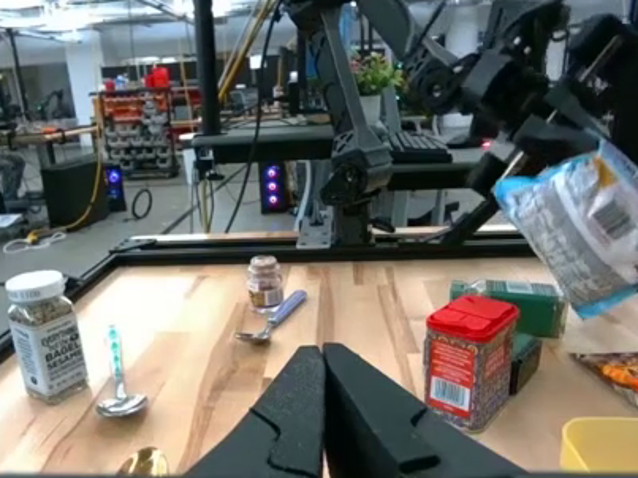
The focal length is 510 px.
Side to side, the width of the small spice jar located at (40, 312) is about 0.05 m.
Between the small spice jar located at (40, 312) and the metal spoon located at (258, 339), the one that comes first in depth is the small spice jar.
Based on the photo, the length of the small spice jar located at (40, 312) is estimated at 0.11 m.
